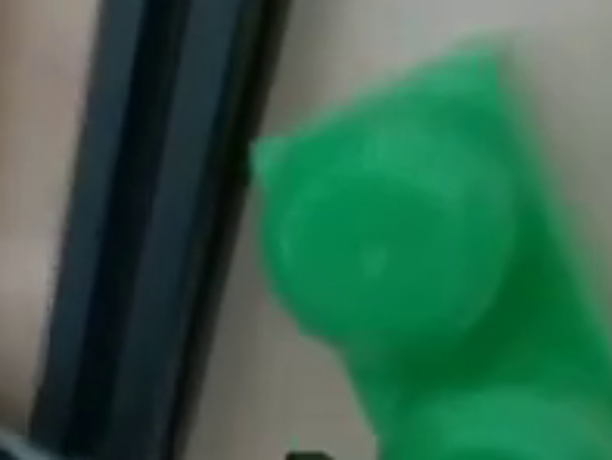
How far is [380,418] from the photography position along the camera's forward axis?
13.0cm

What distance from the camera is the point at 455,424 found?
12.0cm

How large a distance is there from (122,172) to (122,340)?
25 millimetres

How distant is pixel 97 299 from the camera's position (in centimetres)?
14.8

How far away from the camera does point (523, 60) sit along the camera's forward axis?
0.459ft

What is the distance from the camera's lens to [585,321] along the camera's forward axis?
0.129 meters

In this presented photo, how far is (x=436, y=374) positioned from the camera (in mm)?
127

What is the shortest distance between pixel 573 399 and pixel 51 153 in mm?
86

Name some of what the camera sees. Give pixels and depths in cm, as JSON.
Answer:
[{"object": "black frame rail", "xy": [163, 110], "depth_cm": 14.0}, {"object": "green brick", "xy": [455, 331], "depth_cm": 12.0}]

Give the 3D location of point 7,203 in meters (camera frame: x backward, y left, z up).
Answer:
(-0.163, 0.050, 0.005)

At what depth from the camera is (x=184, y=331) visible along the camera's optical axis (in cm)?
14.8

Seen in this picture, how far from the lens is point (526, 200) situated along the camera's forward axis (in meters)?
0.128

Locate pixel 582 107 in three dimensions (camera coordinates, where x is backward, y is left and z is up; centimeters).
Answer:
(-13.9, -3.4, 1.5)

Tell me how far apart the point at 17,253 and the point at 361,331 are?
71mm

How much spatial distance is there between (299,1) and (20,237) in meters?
0.060
